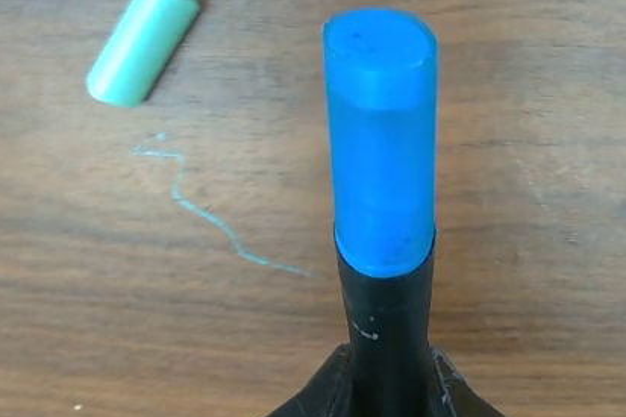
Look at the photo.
What is the distance that the fingertips are from the blue cap at (378, 50) in cm? Digits only.
9.0
Could you tell me how far to the left or right the green cap at (159, 15) is from the fingers in cm? Digits only. Use signs: + is left.
5.1
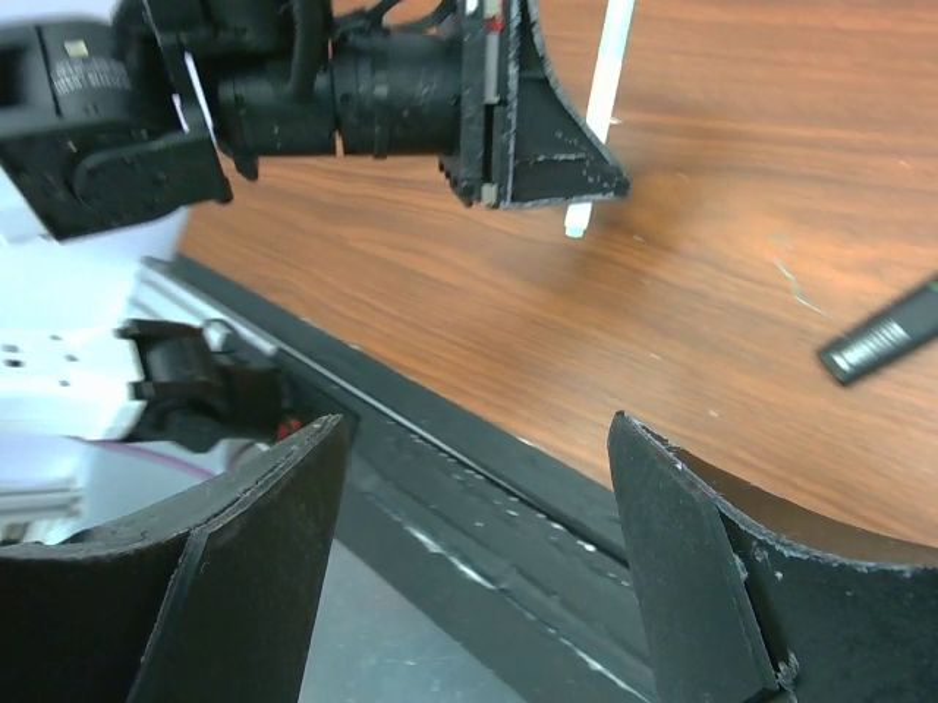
What is the distance that the fingertips are from the black marker in cm? Digits only.
25.4
